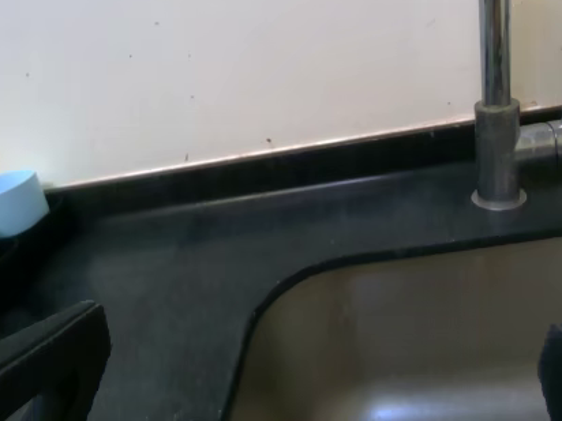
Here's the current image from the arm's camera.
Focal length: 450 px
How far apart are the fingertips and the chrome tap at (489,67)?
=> 0.337 m.
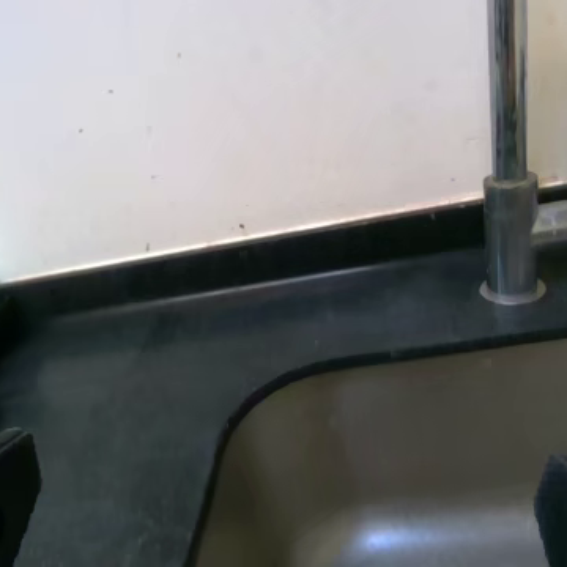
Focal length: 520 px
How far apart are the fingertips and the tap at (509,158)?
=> 0.341 m.
